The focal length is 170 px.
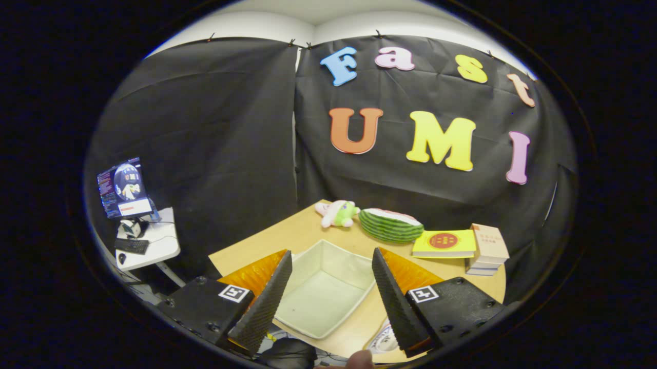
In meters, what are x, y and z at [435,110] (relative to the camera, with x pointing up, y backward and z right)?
(0.441, -0.624, 0.515)

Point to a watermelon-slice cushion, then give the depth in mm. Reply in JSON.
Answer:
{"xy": [390, 225], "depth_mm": 619}

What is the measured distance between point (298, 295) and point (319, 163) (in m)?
0.860

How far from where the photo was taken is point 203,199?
809 mm

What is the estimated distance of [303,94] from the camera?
931 millimetres

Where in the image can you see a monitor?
(123, 187)

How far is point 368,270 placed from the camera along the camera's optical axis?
0.357 m

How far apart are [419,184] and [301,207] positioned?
863 millimetres

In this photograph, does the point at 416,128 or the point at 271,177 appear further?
the point at 271,177

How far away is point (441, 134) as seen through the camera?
647 millimetres

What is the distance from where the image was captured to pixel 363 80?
767mm

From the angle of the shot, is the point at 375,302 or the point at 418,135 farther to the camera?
the point at 418,135

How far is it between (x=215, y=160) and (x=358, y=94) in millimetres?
964

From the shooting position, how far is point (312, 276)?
0.449 meters

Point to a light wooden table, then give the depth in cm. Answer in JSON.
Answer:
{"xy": [303, 233], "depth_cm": 71.9}

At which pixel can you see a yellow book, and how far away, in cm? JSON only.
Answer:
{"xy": [445, 243], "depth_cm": 51.1}

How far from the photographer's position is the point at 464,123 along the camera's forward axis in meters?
0.556

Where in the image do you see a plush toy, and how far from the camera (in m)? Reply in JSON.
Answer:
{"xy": [337, 212], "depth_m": 0.742}

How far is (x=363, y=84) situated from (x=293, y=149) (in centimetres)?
70.1

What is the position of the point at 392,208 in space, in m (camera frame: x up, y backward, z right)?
(-0.141, -0.871, 0.332)

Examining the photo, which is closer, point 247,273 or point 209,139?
point 247,273

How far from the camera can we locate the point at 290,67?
84.4 cm
